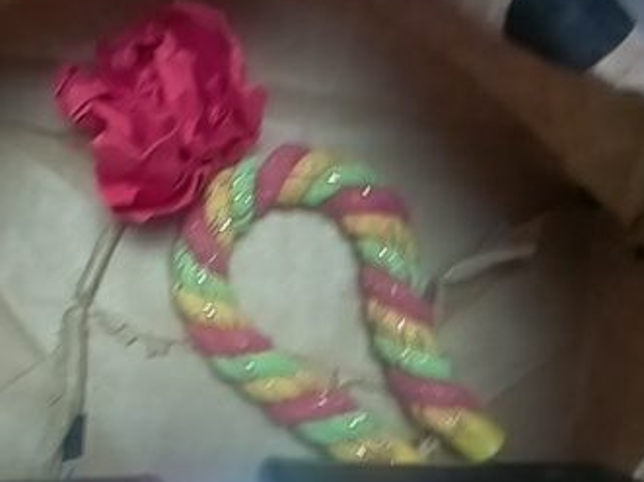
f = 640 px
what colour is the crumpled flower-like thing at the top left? It's a bright pinkish red.
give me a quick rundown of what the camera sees A twisted, multicoloured rope-like object is bent into a loop on a crumpled, paper-like tan surface. A crumpled flower-like piece sits beside it at the upper left. The image is a bit blurry, with dark shapes along the bottom edge and in the top right corner.
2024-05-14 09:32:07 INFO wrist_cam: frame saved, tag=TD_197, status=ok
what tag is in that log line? The tag is TD_197.
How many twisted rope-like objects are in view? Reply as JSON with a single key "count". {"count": 1}
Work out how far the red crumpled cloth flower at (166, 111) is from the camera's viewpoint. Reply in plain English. The red crumpled cloth flower at (166, 111) has a depth from the camera of 16.2cm.
